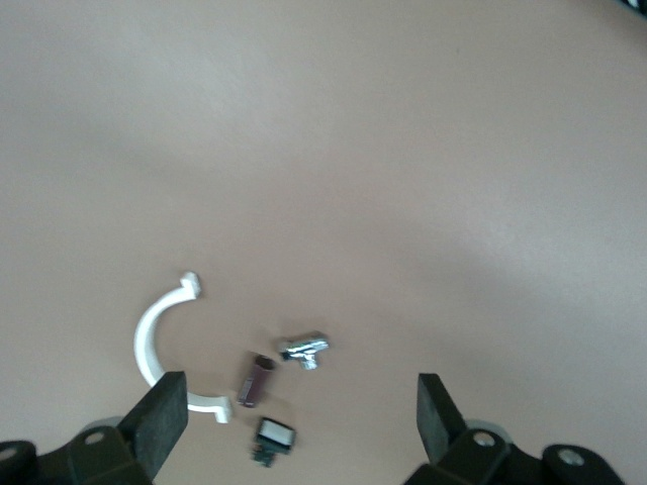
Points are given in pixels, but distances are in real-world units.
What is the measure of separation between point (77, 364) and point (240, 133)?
37.5 cm

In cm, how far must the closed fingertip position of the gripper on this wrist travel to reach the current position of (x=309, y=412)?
39.1

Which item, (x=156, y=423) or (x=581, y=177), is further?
(x=581, y=177)

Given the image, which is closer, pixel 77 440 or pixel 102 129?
pixel 77 440

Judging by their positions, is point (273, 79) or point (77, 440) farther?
point (273, 79)

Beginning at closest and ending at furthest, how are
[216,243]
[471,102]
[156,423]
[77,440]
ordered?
[77,440], [156,423], [471,102], [216,243]

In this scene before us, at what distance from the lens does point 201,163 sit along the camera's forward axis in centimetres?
45.9

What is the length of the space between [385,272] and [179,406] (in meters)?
0.360

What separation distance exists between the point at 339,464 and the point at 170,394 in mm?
479

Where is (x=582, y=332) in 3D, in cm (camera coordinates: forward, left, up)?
(48.9, -32.3, -10.9)

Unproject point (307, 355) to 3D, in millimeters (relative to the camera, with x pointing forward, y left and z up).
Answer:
(489, 24, -135)

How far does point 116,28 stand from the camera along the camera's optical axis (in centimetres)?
43.2

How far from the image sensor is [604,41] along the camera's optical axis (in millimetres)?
421

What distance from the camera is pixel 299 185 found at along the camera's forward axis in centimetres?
46.1

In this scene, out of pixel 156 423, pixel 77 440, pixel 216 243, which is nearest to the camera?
pixel 77 440

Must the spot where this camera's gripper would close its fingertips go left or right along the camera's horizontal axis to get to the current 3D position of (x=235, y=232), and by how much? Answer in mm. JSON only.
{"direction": "left", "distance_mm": 101}

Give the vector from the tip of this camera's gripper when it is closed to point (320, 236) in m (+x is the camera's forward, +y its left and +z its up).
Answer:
(0.309, -0.003, 0.074)

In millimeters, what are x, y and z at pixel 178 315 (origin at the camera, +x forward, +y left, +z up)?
(499, 190, -88)

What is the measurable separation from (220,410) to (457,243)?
1.202 ft

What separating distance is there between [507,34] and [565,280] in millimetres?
293

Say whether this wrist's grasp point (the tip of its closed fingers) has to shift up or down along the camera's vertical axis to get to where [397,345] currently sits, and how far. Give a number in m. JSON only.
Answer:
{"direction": "down", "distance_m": 0.063}

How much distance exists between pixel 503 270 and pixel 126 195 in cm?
46.6

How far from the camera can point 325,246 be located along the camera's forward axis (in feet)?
1.560

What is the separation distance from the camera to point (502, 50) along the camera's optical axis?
425mm

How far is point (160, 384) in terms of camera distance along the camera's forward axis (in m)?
0.138

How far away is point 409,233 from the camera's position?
0.469 metres

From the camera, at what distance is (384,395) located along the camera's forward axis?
1.685 feet
